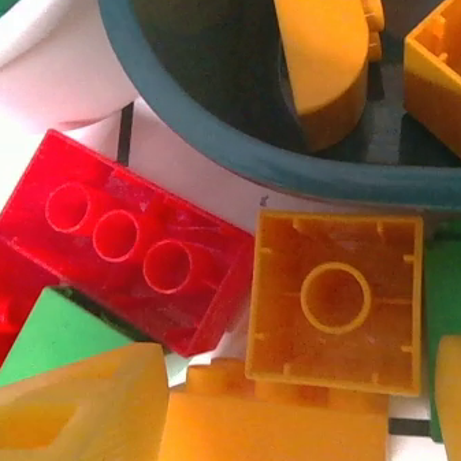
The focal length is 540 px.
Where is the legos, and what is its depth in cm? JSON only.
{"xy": [335, 304], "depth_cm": 11.0}
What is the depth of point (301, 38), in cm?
11.9
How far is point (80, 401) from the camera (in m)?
0.07
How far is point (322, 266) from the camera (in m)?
0.10
